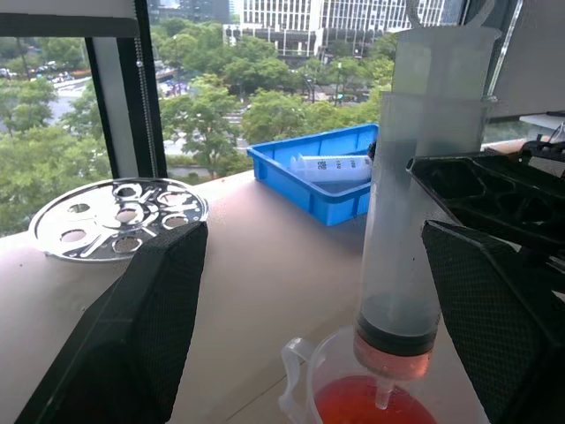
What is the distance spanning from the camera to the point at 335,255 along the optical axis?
1.415 feet

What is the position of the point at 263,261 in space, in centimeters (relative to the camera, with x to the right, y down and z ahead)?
(-2.2, 5.7, 41.5)

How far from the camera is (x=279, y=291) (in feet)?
1.21

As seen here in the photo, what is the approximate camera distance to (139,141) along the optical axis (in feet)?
2.04

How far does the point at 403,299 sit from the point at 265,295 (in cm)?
23.8

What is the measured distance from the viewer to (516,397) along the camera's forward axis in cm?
6.1

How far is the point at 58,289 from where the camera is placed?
35.5cm

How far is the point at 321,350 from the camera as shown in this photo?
19.7cm

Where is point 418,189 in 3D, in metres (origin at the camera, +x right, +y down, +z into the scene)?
(0.049, -0.008, 0.126)

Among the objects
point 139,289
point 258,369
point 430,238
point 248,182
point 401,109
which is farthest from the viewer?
point 248,182

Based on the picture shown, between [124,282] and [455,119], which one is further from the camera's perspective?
[455,119]

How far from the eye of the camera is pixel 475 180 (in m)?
0.11

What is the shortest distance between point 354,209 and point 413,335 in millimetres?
359

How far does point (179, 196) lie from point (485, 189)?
0.40m

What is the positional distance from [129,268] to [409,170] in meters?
0.09

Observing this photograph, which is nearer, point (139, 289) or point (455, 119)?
point (139, 289)

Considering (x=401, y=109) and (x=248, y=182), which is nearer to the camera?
(x=401, y=109)

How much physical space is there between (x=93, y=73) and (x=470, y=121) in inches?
26.85

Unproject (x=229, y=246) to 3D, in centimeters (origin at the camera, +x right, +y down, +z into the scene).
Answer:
(-6.6, 4.2, 43.8)

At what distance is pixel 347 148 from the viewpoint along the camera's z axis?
27.75 inches

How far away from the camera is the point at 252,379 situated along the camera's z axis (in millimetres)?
281

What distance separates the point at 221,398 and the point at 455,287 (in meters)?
0.24

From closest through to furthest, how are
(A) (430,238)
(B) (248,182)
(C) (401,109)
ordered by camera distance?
(A) (430,238) < (C) (401,109) < (B) (248,182)
